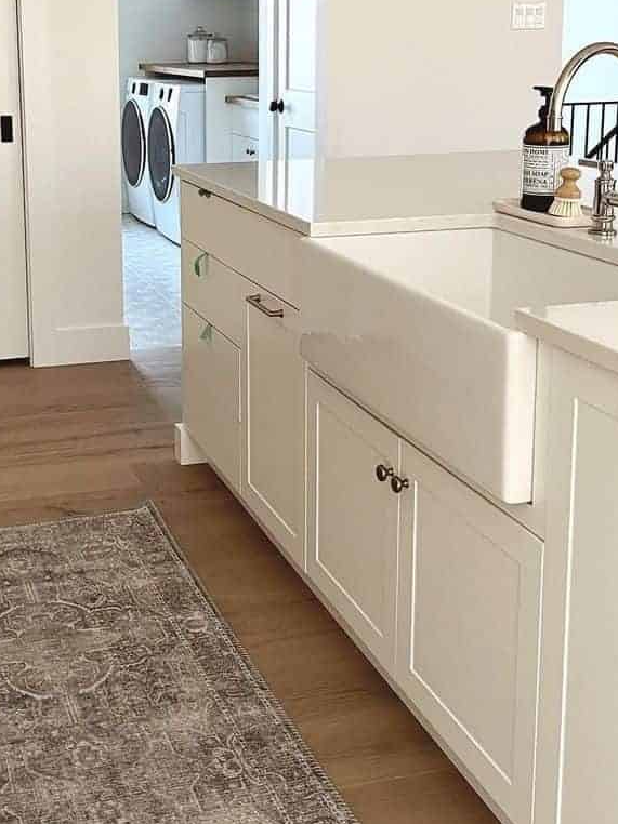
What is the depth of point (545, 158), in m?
2.365
